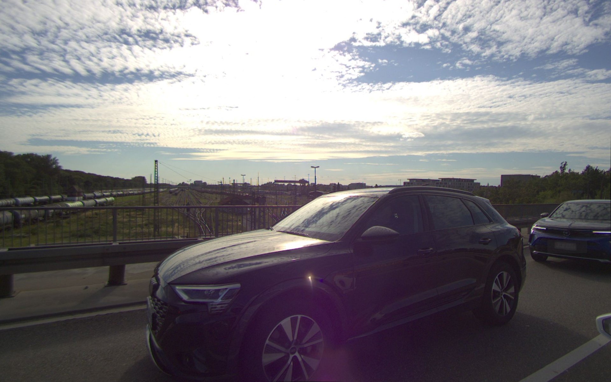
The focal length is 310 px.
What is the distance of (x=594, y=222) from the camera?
669cm

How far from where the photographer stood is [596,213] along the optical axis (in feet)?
26.5

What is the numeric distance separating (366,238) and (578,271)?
6.46 meters

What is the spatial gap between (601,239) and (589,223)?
36 cm

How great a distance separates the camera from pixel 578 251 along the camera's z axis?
6.84 metres

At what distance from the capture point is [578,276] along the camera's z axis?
6189 millimetres

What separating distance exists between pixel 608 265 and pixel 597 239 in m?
1.09

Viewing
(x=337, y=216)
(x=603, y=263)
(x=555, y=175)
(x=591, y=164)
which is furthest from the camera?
(x=591, y=164)

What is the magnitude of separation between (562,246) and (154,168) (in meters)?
58.8

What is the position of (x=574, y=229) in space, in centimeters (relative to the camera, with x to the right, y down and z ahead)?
(582, 76, 682)

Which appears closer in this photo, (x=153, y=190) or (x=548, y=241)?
(x=548, y=241)

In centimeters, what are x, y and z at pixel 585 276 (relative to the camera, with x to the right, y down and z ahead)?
(565, 163, 638)

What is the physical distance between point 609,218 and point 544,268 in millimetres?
2384

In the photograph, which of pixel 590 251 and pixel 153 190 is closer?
pixel 590 251

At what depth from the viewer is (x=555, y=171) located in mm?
72514

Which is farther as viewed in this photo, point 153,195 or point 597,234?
point 153,195

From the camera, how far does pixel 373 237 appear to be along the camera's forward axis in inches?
105

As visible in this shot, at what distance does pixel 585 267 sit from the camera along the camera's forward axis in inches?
266

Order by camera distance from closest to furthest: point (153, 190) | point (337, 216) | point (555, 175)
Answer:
1. point (337, 216)
2. point (153, 190)
3. point (555, 175)

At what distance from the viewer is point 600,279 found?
584 cm

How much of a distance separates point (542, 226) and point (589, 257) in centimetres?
99

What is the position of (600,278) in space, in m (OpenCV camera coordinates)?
(5.57, 1.56, 5.96)

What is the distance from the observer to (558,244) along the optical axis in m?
7.05
